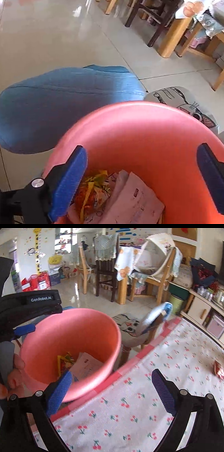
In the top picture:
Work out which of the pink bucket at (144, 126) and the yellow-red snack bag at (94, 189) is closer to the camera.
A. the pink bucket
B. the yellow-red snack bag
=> A
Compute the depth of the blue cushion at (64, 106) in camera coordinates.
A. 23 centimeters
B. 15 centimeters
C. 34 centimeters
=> A
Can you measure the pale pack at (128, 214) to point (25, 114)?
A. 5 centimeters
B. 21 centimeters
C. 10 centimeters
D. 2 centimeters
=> B
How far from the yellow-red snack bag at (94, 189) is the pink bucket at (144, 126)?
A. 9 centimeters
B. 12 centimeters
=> B
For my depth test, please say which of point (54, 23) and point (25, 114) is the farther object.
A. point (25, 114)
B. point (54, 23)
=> B
